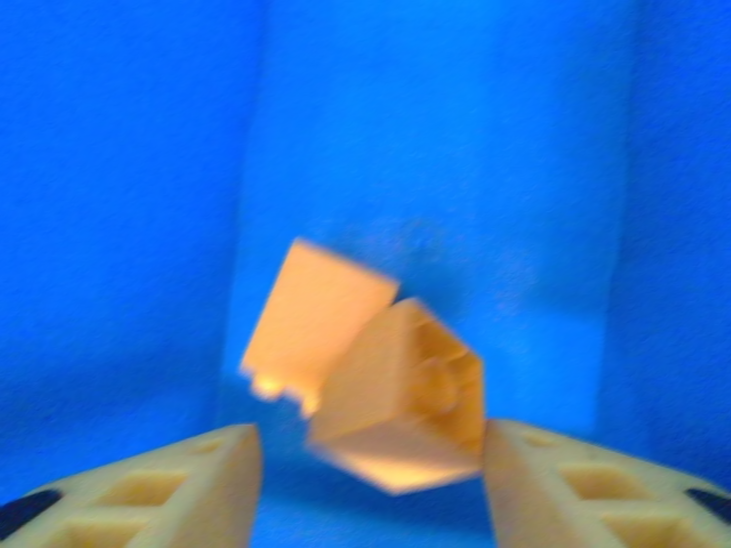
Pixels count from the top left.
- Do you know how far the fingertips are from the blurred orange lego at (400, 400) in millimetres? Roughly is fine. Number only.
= 13
